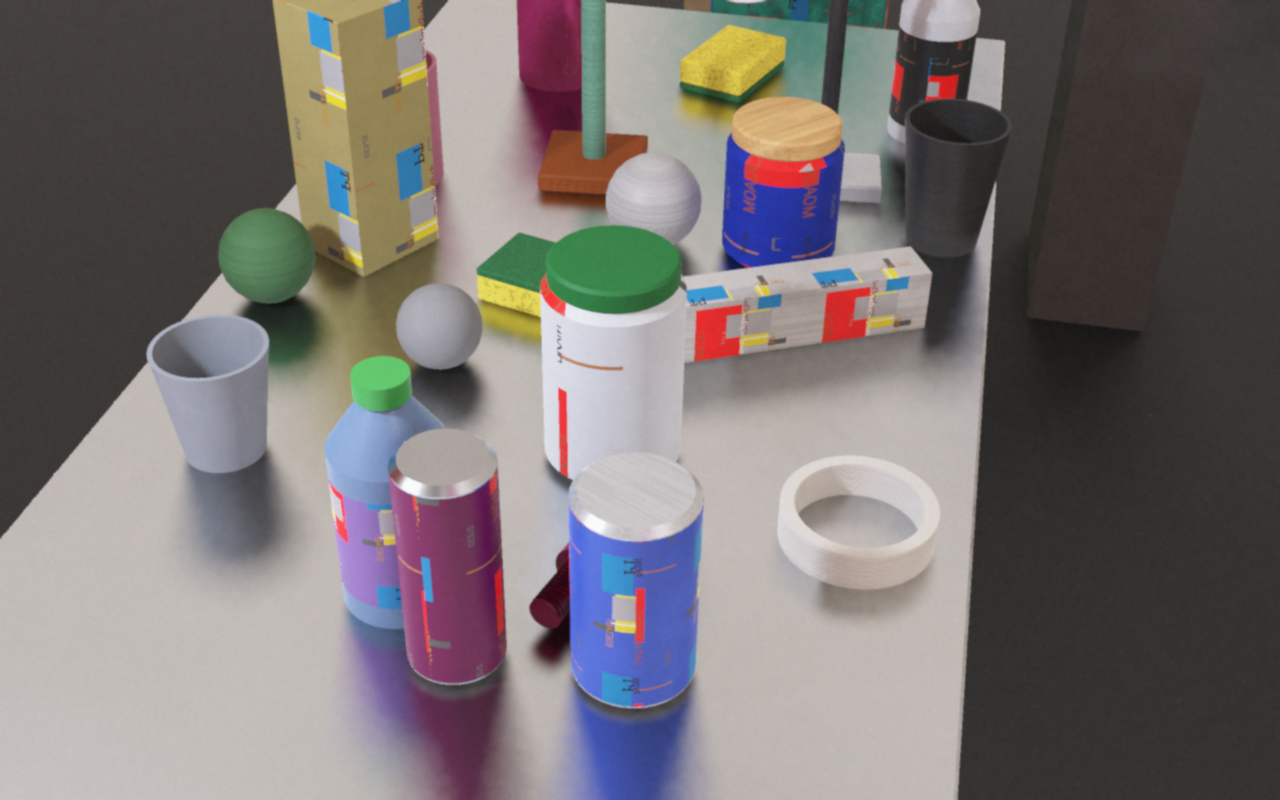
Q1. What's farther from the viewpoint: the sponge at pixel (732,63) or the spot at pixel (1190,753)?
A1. The spot at pixel (1190,753)

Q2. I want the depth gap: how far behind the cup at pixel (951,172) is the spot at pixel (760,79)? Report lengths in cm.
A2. 29cm

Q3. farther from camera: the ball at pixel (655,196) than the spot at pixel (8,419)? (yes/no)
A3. No

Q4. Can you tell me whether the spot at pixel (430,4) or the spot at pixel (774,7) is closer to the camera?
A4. The spot at pixel (774,7)

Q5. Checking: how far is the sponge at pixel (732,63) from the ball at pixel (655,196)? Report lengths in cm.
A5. 31cm

